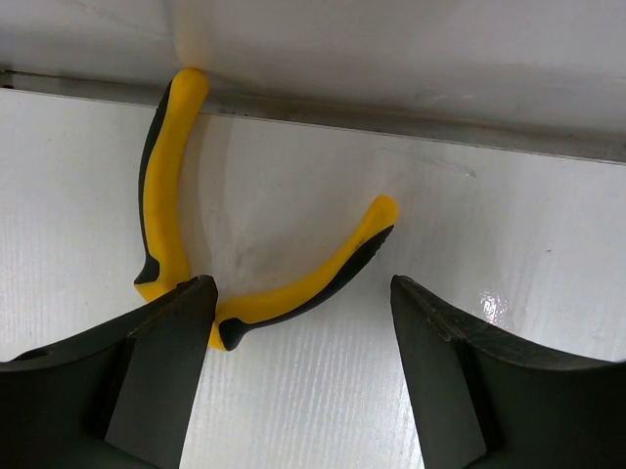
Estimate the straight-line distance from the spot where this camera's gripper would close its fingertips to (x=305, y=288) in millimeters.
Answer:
6

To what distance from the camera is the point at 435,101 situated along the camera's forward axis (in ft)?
0.495

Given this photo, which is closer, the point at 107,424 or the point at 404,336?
the point at 107,424

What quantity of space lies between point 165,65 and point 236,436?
16.9cm

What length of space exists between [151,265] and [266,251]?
0.047m

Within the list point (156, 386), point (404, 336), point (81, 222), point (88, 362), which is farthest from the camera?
point (81, 222)

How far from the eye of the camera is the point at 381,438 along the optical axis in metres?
0.169

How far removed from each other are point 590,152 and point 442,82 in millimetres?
67

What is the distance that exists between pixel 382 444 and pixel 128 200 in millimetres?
158

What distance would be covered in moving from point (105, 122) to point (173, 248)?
6.9 centimetres

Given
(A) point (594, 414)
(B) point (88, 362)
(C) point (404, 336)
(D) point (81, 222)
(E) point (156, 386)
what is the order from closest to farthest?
(A) point (594, 414) < (B) point (88, 362) < (E) point (156, 386) < (C) point (404, 336) < (D) point (81, 222)

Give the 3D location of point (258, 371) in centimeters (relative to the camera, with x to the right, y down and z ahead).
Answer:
(-2.6, 6.0, 17.4)

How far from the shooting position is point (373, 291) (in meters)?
0.160

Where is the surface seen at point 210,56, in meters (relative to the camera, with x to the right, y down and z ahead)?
(-0.041, -0.072, 0.148)

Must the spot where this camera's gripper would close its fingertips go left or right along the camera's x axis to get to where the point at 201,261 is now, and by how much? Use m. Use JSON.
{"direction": "left", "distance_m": 0.045}

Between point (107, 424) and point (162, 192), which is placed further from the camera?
point (162, 192)

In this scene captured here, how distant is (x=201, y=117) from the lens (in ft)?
0.528

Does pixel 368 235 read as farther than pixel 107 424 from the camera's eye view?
Yes

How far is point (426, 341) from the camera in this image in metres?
0.104

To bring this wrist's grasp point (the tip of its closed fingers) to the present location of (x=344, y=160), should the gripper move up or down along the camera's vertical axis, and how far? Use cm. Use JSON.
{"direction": "up", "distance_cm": 4.8}

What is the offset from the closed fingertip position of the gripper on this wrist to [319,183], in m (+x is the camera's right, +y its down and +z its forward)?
(0.007, -0.040, 0.009)

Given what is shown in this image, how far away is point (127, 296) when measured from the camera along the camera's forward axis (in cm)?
17.9

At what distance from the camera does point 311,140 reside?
0.516ft

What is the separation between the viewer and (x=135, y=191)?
0.563 ft

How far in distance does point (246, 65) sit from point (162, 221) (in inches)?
2.77

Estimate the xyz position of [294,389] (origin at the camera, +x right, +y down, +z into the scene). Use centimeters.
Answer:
(-0.9, 6.7, 17.2)

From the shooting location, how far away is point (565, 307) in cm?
14.9
